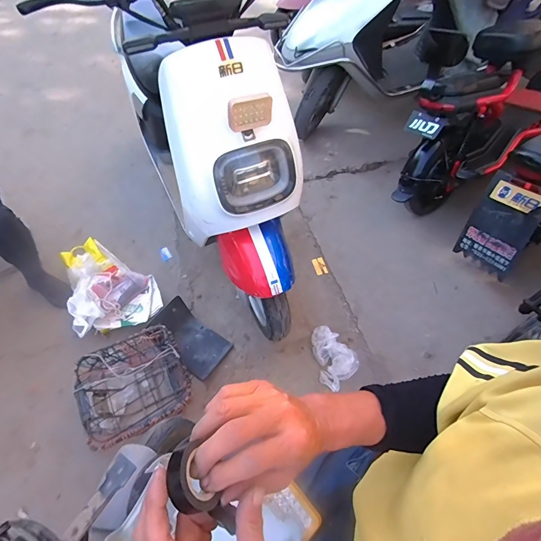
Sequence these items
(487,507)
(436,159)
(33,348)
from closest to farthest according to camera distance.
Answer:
(487,507) < (33,348) < (436,159)

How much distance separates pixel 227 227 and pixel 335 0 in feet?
3.912

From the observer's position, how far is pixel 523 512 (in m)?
0.209

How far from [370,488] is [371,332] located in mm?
888

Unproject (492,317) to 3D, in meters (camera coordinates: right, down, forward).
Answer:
(0.842, 0.177, 1.241)

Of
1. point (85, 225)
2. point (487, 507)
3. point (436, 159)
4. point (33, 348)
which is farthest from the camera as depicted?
point (85, 225)

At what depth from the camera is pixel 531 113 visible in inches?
62.93

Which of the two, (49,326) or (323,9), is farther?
(323,9)

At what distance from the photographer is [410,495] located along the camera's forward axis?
334mm

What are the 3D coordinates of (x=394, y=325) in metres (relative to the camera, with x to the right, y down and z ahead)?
(0.482, 0.216, 1.279)

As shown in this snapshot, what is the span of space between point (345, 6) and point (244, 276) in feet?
4.107

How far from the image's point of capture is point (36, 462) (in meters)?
1.039

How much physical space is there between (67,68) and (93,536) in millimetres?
2674

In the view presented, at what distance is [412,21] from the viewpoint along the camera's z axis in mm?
1916

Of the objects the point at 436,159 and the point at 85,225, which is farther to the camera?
the point at 85,225

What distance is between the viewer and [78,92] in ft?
6.731

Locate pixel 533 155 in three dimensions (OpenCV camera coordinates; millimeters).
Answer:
(807, -352, 1004)

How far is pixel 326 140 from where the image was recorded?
6.035ft

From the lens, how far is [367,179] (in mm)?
1703

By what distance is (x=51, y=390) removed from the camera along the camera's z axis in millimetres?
1139

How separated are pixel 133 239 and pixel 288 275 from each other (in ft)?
3.143

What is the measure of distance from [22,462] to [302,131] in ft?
5.903

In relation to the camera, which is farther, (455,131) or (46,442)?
(455,131)
